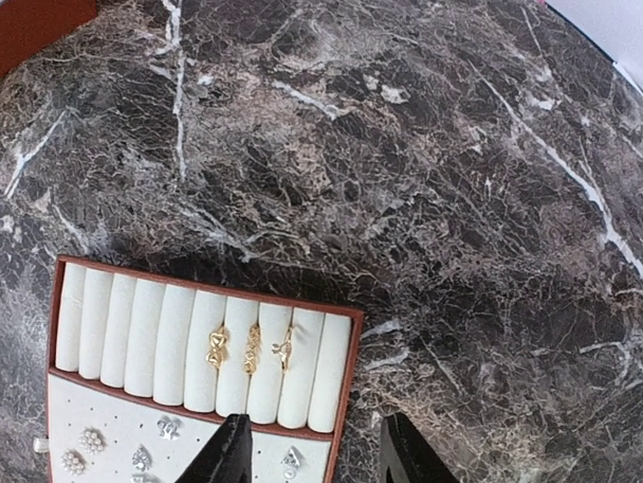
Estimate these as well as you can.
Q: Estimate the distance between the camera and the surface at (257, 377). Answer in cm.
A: 15.1 cm.
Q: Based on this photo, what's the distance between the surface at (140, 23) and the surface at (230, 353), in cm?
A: 21.9 cm.
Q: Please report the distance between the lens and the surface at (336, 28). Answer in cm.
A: 19.9 cm.
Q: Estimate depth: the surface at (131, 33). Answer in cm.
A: 19.4 cm.
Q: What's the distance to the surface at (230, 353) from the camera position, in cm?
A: 15.2 cm.
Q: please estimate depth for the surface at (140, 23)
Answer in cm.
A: 19.6 cm.
